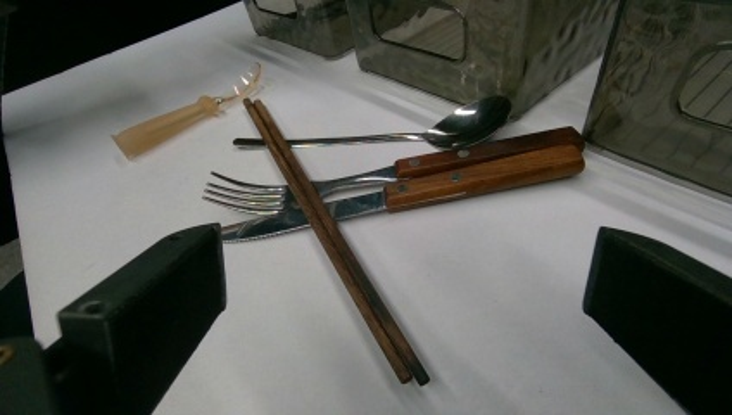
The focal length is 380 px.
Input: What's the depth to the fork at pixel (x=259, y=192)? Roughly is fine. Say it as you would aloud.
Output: twenty-two centimetres
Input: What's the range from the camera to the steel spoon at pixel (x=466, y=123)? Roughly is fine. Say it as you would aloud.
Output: twenty-one centimetres
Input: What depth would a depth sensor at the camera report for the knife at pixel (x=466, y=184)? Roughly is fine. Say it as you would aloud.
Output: eighteen centimetres
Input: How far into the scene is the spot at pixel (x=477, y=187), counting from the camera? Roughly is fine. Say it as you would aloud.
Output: eighteen centimetres
